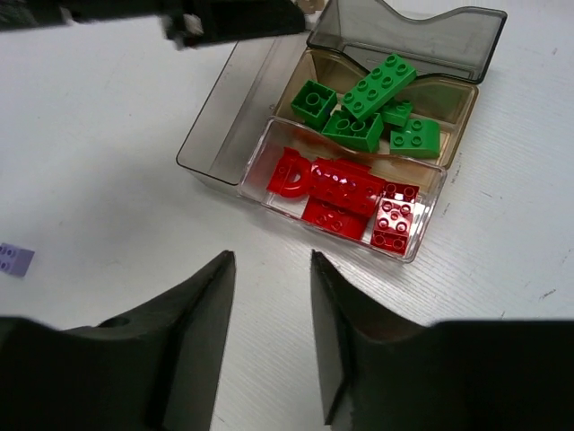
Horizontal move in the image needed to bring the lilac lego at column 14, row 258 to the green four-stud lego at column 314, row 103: right.
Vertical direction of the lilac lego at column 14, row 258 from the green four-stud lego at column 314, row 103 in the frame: down
